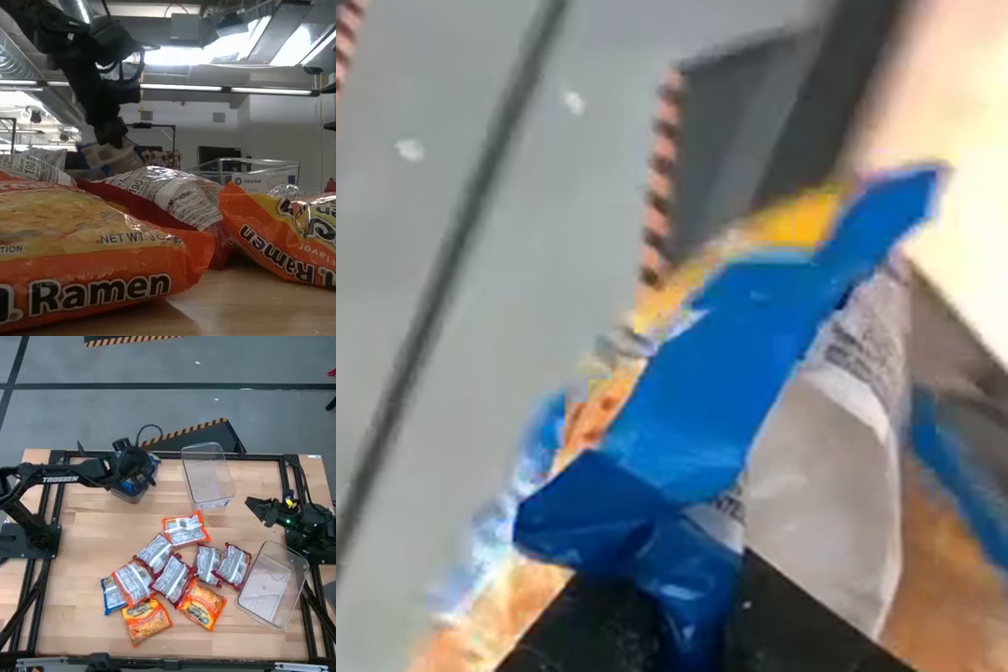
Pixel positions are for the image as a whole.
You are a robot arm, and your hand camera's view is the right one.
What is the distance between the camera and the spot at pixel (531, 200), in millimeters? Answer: 1668
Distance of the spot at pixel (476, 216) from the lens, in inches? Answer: 68.7
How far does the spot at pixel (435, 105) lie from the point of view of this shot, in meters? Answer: 1.928
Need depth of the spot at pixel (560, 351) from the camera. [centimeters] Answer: 151.1
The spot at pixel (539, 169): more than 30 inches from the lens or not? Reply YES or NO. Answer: YES.
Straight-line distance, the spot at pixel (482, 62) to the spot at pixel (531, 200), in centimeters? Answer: 39.3
